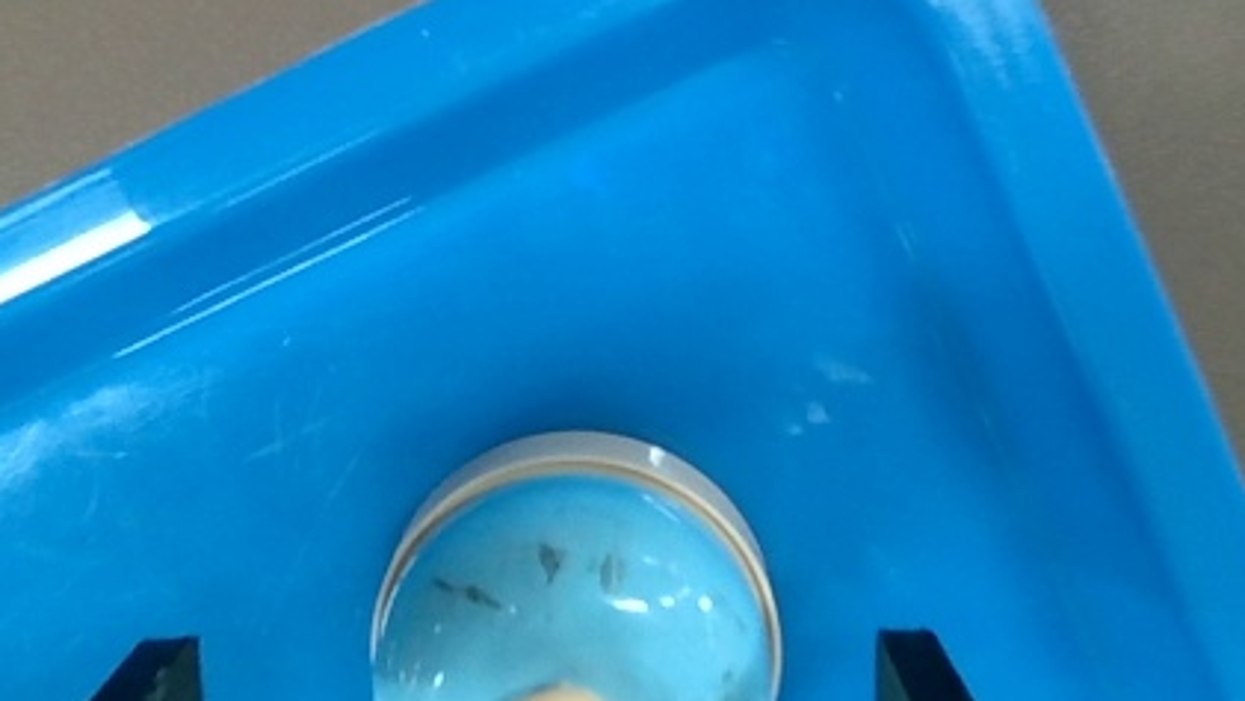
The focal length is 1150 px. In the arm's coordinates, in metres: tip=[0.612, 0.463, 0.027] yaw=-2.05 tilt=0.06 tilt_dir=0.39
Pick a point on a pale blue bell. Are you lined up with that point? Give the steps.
Pale blue bell: pixel (581, 649)
Going straight down, the gripper lands at: (537, 654)
Error right in the picture ≈ 0.007 m
Error up in the picture ≈ 0.006 m
Picture right, in the arm's axes = (cos(yaw), sin(yaw)) = (cos(-2.05), sin(-2.05)) = (-0.461, -0.887)
Picture up, in the arm's axes = (-sin(yaw), cos(yaw)) = (0.887, -0.461)
Move = error right * picture right + error up * picture up = 0.007 * (-0.461, -0.887) + 0.006 * (0.887, -0.461) = (0.002, -0.009) m
New position = tip + move = (0.612, 0.463) + (0.002, -0.009) = (0.614, 0.454) m
Length of the move = sqrt(0.002^2 + (-0.009)^2) = 0.009 m
Lined up (within 0.02 m)? 0.009 < 0.02, so yes
